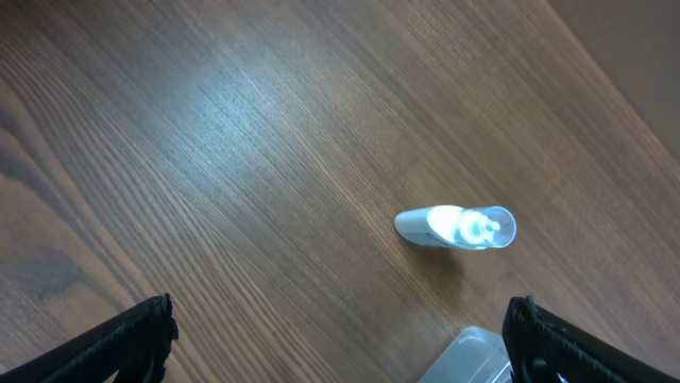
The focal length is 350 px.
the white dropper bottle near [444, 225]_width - 3.2 centimetres
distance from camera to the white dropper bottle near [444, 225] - 28.2 centimetres
